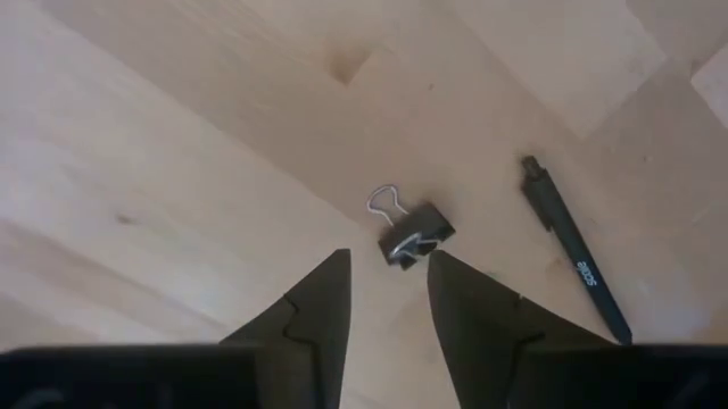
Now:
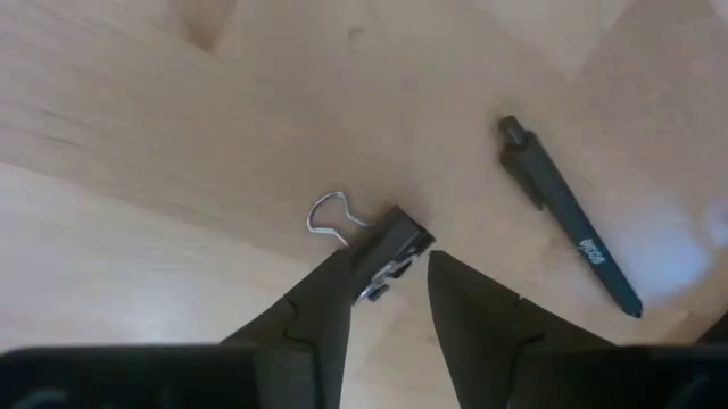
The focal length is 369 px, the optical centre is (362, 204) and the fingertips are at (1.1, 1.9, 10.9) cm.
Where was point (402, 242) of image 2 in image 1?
[432, 229]
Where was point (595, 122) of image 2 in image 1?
[603, 174]
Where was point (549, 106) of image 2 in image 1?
[564, 155]
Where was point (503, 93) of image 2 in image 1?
[528, 140]
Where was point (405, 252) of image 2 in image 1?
[432, 237]
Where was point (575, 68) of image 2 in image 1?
[587, 131]
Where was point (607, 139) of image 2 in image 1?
[610, 188]
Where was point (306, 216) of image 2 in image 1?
[368, 198]
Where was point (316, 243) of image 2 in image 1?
[370, 219]
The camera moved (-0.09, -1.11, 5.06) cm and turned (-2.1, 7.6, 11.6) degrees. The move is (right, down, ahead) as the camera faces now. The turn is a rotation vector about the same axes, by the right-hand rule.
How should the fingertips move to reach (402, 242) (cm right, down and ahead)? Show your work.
Same point in image 1: (432, 229)
Lens distortion: small
Without the rotation = (432, 229) rotated by (2.1, -7.6, -11.6) degrees = (385, 206)
Disparity in y = 206 - 242 = -36 px
Pixels from centre = 206 - 204 = 2 px
Depth = (focal length * move down - pixels from centre * move ahead) / disparity = (369 * (-1.11) - 2 * 5.06) / (-36) = (-409.59 - 10.12) / (-36) = -419.71 / (-36) = 11.7 cm
Right of the camera = (x - centre x) * depth / focal length = (402 - 362) * 11.7 / 369 = 1.3 cm
Down from the camera = (y - centre y) * depth / focal length = (242 - 204) * 11.7 / 369 = 1.2 cm
From the fingertips = (right, down, depth) - fingertips = (1.3, 1.2, 11.7) - (1.1, 1.9, 10.9) = (0.2, -0.7, 0.8) cm
Between the fingers? maybe
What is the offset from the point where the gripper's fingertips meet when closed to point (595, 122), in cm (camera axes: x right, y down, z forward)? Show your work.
Same point in image 1: (603, 174)
Lens distortion: small
Without the rotation = (603, 174) rotated by (2.1, -7.6, -11.6) degrees = (529, 123)
Disparity in x = 529 - 595 = -66 px
Pixels from centre = 529 - 362 = 167 px
Depth = (focal length * move right - pixels from centre * move ahead) / disparity = (369 * (-0.09) - 167 * 5.06) / (-66) = (-33.21 - 845.02) / (-66) = -878.23 / (-66) = 13.3 cm
Right of the camera = (x - centre x) * depth / focal length = (595 - 362) * 13.3 / 369 = 8.4 cm
Down from the camera = (y - centre y) * depth / focal length = (122 - 204) * 13.3 / 369 = -3.0 cm
From the fingertips = (right, down, depth) - fingertips = (8.4, -3.0, 13.3) - (1.1, 1.9, 10.9) = (7.3, -4.9, 2.4) cm
Between the fingers? no
